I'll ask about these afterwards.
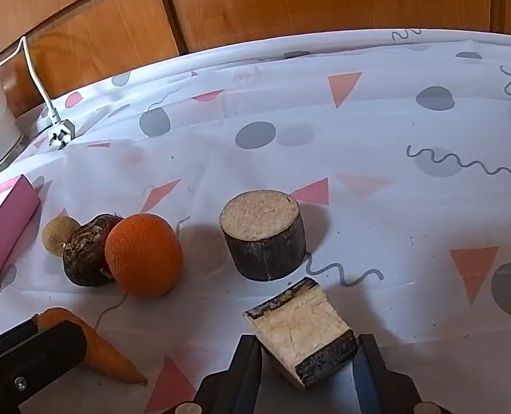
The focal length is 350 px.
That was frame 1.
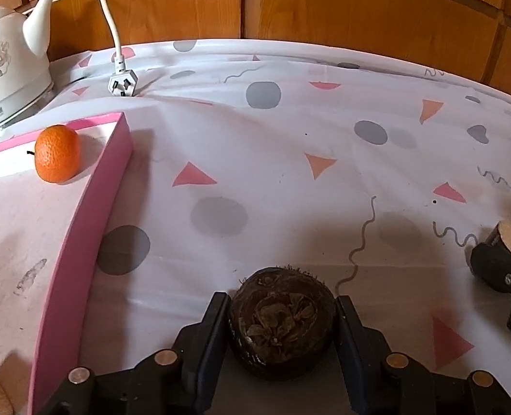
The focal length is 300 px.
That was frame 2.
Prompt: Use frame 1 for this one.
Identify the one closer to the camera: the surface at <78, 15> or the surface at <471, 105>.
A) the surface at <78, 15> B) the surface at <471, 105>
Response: B) the surface at <471, 105>

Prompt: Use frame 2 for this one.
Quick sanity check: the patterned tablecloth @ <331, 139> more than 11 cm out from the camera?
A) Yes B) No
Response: A) Yes

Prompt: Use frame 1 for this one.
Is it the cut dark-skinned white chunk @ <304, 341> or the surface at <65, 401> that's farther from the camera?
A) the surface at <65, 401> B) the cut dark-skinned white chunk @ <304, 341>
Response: A) the surface at <65, 401>

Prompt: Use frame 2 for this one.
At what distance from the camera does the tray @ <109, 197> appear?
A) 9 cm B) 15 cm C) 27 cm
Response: B) 15 cm

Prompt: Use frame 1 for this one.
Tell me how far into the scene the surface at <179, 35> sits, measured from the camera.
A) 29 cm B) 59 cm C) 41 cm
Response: C) 41 cm

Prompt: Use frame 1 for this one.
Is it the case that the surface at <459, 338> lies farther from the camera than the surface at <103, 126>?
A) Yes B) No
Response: B) No

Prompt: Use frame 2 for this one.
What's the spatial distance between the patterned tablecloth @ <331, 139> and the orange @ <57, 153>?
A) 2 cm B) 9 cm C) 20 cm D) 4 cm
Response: C) 20 cm

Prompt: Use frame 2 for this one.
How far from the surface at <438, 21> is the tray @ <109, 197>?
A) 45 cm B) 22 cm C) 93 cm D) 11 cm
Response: A) 45 cm

